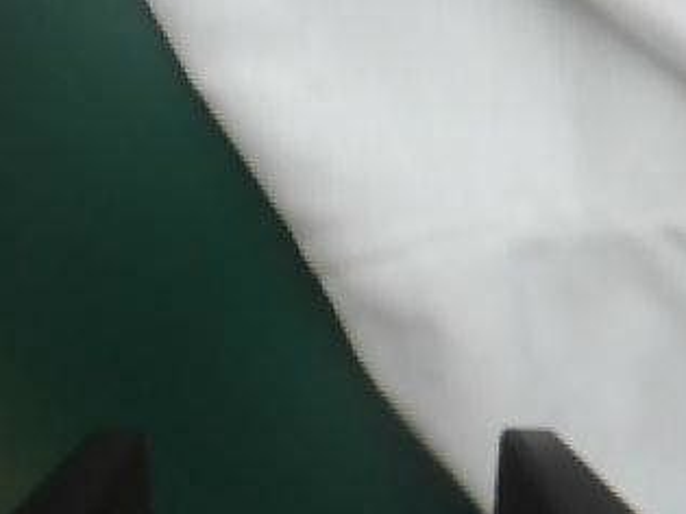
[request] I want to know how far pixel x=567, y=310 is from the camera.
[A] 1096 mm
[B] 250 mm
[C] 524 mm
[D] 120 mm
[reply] [B]
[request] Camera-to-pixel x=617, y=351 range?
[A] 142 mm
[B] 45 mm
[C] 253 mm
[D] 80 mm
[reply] [C]
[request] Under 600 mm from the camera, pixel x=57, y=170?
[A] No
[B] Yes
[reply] [B]
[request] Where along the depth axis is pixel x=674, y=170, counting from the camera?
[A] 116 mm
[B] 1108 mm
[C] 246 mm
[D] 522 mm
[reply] [C]
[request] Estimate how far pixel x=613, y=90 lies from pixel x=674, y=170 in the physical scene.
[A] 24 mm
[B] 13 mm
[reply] [A]
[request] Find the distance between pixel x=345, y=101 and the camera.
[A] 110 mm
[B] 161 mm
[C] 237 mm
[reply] [C]
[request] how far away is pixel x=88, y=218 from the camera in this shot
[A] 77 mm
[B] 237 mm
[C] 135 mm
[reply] [B]
